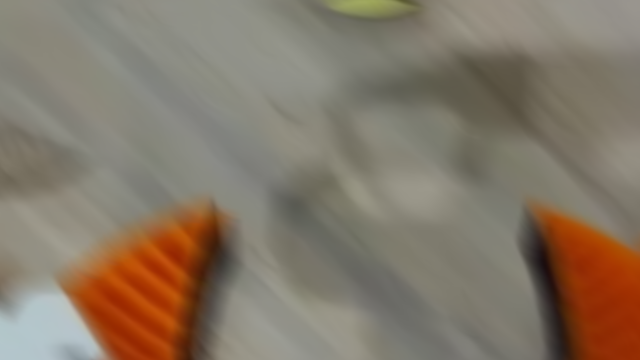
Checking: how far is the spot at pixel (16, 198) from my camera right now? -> roughly 352 mm
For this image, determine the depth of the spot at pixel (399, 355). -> roughly 327 mm
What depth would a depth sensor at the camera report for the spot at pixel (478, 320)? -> roughly 316 mm
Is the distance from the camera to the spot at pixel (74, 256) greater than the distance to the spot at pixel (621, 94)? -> yes
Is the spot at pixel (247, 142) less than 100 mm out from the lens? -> no
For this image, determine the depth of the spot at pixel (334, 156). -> roughly 315 mm
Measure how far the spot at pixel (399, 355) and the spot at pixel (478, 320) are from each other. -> roughly 45 mm
